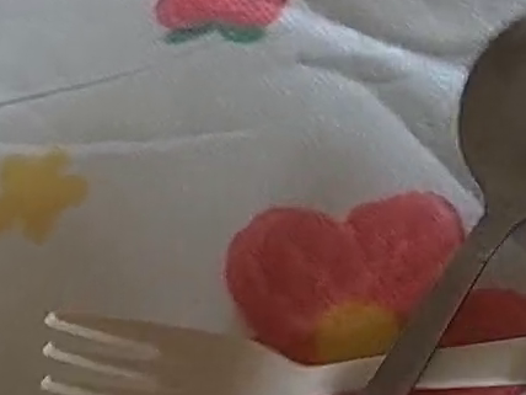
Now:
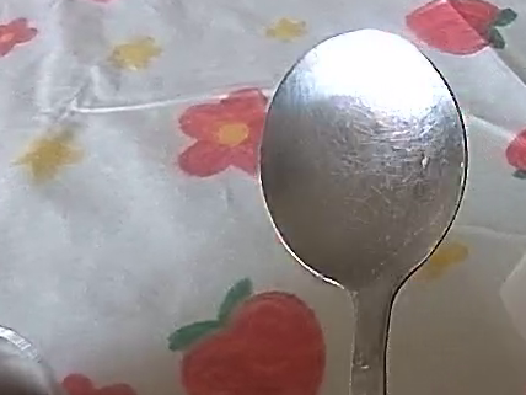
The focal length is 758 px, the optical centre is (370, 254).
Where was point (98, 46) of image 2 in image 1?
out of view
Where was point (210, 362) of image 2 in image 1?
out of view
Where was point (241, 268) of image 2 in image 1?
out of view
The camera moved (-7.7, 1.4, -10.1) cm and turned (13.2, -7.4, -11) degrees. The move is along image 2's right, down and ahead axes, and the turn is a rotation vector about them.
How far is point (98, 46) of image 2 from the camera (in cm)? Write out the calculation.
Same point in image 1: out of view, so can't triangulate
Depth ~ 35.8 cm
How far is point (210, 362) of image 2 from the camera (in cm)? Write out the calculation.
Same point in image 1: out of view, so can't triangulate
Depth ~ 24.5 cm
